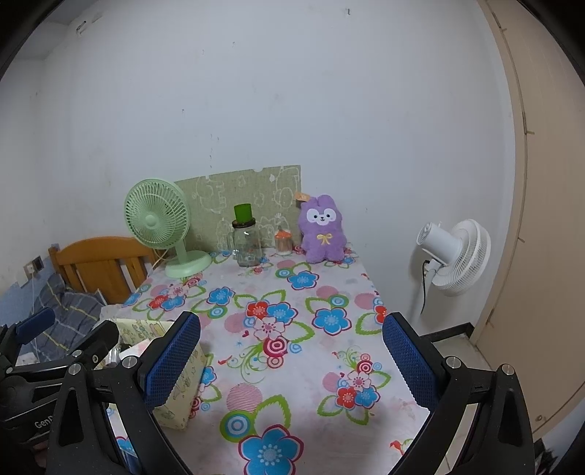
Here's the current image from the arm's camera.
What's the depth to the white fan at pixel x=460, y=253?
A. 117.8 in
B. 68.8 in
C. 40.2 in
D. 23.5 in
D
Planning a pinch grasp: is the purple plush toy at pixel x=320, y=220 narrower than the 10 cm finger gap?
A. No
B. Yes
A
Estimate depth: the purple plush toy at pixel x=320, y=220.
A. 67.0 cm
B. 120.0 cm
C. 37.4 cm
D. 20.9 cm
A
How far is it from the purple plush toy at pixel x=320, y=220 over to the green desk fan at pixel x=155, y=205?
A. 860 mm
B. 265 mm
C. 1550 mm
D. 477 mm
D
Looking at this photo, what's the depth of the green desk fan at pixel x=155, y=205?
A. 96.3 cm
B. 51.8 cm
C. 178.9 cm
B
